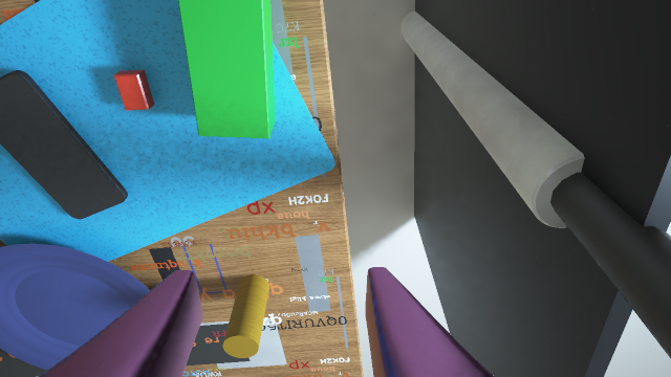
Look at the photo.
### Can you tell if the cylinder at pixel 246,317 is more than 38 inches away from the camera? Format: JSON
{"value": false}

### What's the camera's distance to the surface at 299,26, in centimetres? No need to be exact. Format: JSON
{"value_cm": 33}

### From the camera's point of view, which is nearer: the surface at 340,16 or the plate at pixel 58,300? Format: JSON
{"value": "plate at pixel 58,300"}

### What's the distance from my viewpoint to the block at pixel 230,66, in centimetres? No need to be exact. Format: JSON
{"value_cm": 31}

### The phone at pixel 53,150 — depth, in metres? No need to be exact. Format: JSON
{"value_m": 0.38}

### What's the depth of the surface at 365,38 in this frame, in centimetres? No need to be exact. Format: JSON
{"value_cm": 118}

